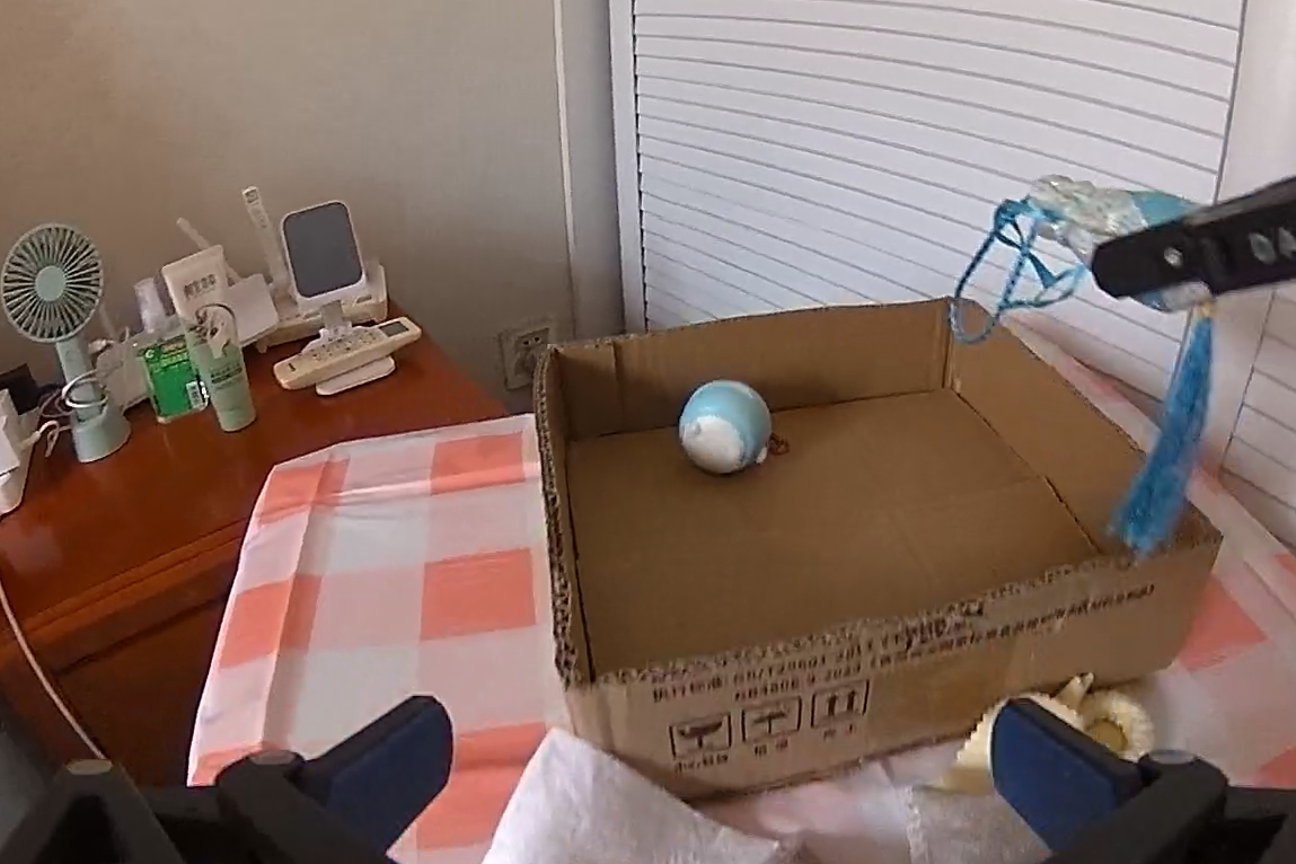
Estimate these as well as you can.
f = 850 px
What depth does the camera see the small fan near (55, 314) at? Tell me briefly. Roughly 531 mm.
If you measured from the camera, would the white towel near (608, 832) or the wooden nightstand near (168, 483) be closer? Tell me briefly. It's the white towel.
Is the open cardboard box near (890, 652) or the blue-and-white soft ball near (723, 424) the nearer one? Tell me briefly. The open cardboard box is nearer.
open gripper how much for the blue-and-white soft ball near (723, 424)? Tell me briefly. About 48 mm across.
